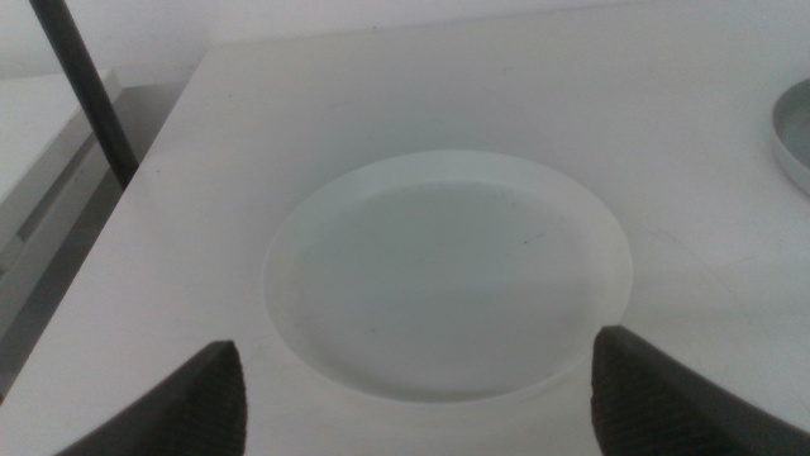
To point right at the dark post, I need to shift 21.8 centimetres left and 2.2 centimetres up.
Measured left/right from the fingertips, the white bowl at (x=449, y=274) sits 2.1 centimetres right.
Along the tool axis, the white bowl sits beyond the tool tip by 17.7 centimetres.
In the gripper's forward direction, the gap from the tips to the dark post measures 29.5 centimetres.
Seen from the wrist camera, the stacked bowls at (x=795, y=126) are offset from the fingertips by 25.9 centimetres right.
